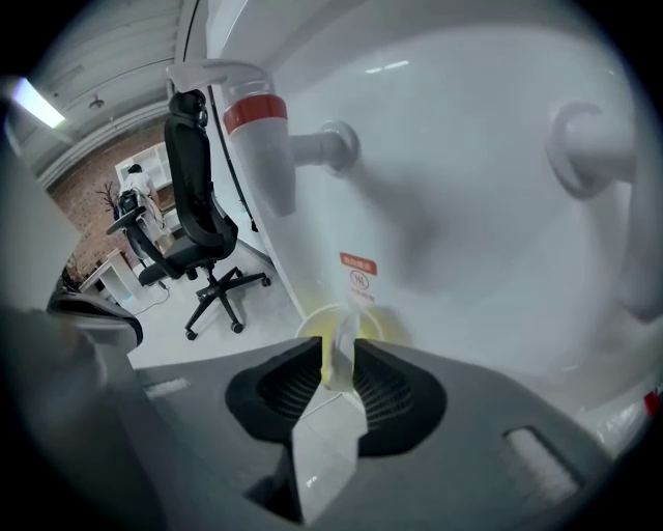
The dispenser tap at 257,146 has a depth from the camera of 4.6 centimetres.
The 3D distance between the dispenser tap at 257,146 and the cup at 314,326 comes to 14.0 centimetres.
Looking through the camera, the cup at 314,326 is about 14.2 centimetres away.
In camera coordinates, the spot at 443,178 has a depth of 5.1 centimetres.
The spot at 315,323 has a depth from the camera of 14.1 centimetres.
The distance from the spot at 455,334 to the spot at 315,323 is 11.3 centimetres.
